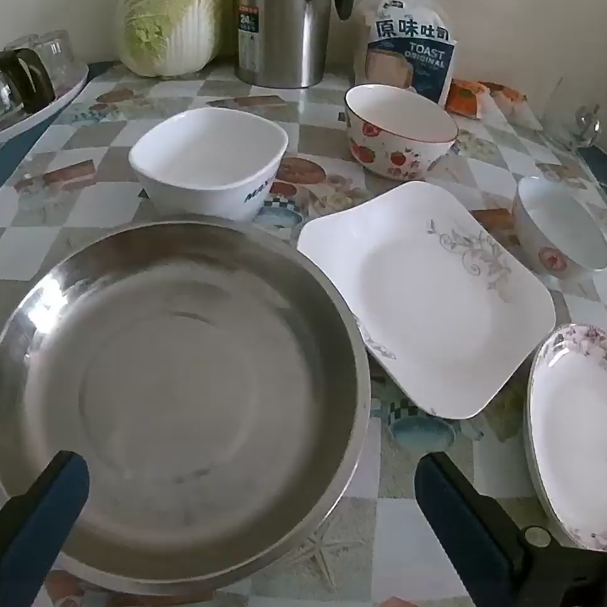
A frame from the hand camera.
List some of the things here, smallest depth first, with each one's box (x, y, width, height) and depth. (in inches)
- white square plate: [298, 182, 257, 237], 10.2 in
- white round bowl: [345, 84, 114, 97], 10.9 in
- white round bowl: [129, 107, 159, 114], 12.7 in
- clear drinking glass: [29, 30, 50, 66], 16.1 in

